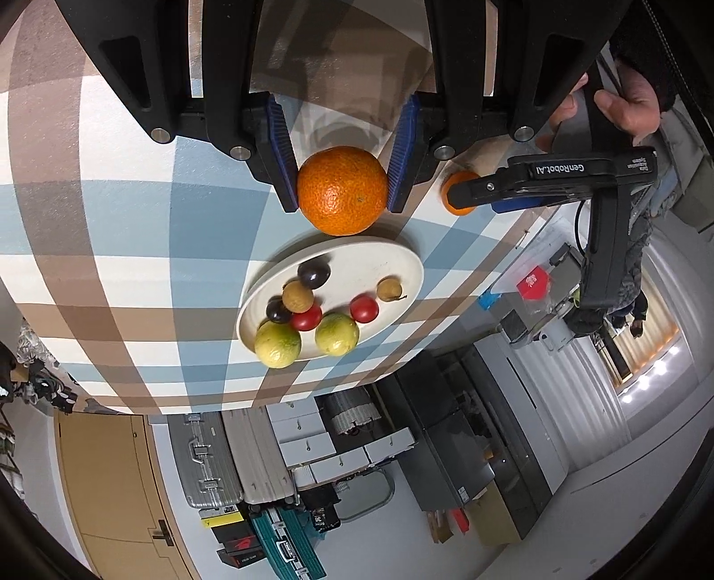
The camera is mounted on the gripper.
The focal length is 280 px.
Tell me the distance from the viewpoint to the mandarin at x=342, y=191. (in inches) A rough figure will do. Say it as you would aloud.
four inches
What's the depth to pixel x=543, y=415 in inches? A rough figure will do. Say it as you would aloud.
ninety-three inches
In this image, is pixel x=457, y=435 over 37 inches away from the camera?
yes
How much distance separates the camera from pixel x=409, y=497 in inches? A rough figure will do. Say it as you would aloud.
sixty-nine inches
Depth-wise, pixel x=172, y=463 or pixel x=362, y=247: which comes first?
pixel x=362, y=247
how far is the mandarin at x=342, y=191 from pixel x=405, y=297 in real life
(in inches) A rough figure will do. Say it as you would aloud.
nine inches
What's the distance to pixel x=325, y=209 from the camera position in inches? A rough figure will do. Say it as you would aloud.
four inches
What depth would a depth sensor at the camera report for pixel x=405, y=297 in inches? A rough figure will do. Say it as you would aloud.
twelve inches
